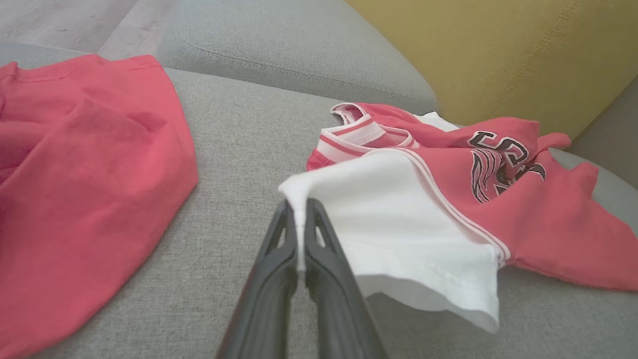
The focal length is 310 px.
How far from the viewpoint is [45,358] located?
10.3 centimetres

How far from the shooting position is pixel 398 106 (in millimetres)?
604

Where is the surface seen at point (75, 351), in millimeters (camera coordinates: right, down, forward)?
(-94, 67, 108)

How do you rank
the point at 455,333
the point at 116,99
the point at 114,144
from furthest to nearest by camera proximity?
the point at 116,99 > the point at 455,333 > the point at 114,144

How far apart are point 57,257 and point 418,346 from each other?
17.6 centimetres

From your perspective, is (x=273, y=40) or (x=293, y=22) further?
(x=293, y=22)

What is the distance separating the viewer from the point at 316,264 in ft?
0.254

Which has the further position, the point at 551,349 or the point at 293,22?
the point at 293,22

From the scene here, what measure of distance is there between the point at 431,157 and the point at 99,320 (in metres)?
0.215

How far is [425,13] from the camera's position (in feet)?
2.625

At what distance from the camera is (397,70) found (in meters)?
0.630

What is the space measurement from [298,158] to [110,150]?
0.131 m

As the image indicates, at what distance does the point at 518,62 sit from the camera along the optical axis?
1.883 ft

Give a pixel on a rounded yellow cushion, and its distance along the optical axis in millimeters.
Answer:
(492, 24), 614 millimeters

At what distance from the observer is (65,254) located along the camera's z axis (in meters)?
0.121

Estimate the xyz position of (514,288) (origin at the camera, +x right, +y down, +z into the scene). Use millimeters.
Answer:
(134, 75, 214)

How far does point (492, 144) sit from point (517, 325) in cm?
16.2

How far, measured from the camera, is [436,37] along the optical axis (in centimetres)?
74.9
